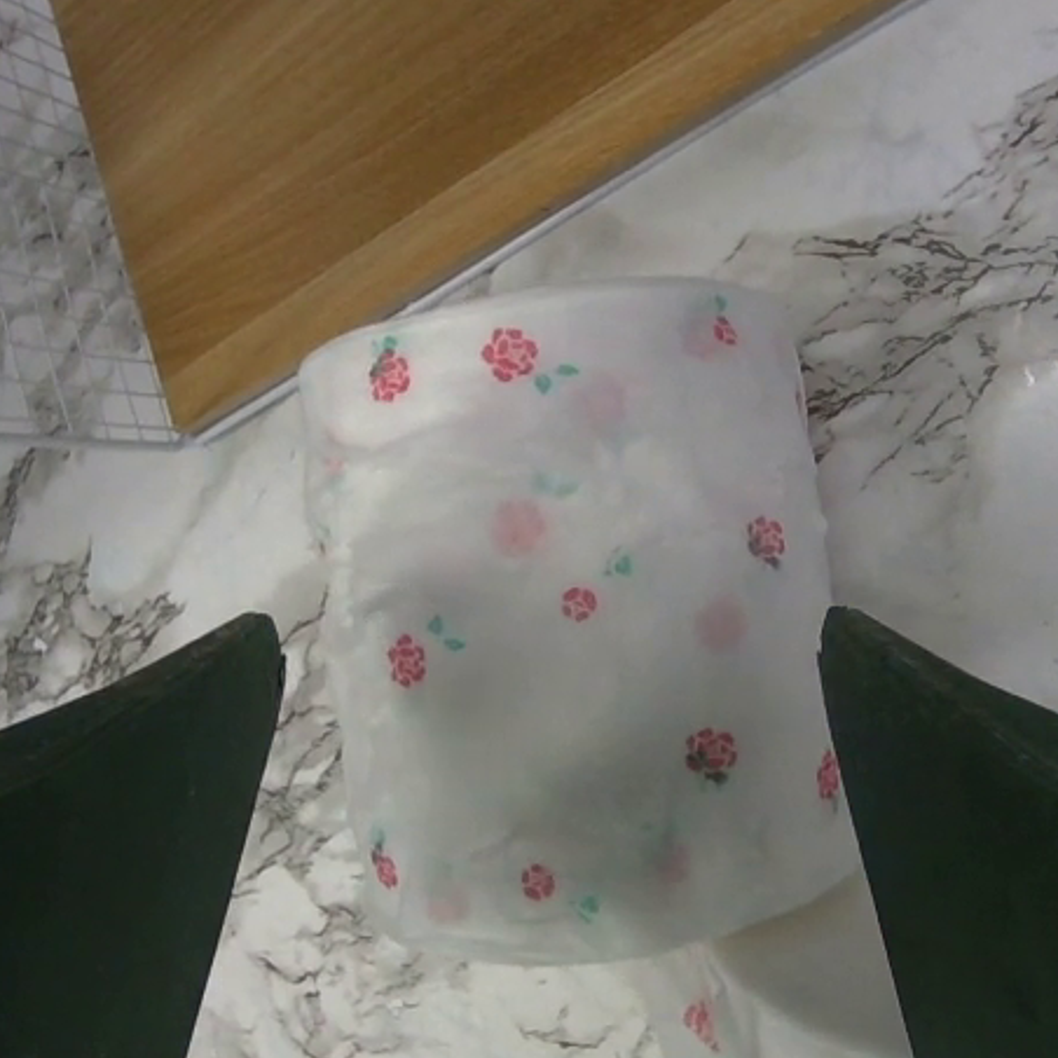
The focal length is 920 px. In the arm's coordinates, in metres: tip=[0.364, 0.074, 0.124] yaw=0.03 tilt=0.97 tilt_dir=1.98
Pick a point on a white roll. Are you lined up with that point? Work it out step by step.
White roll: pixel (565, 509)
Spot straight below the gripper: (558, 631)
Gap right in the image ≈ 0.001 m
Gap up in the image ≈ 0.020 m
Image right, in the arm's axes = (cos(yaw), sin(yaw)) = (cos(0.03), sin(0.03)) = (1.000, 0.030)
Image up, in the arm's axes = (-sin(yaw), cos(yaw)) = (-0.030, 1.000)
Move = gap right × image right + gap up × image up = 0.001 × (1.000, 0.030) + 0.020 × (-0.030, 1.000) = (0.000, 0.020) m
Target = tip + move = (0.364, 0.074) + (0.000, 0.020) = (0.364, 0.094) m
Length of the move = √(0.000² + 0.020²) = 0.02000 m
Lined up (within 0.02 m)? 0.02000 ≥ 0.02, so no
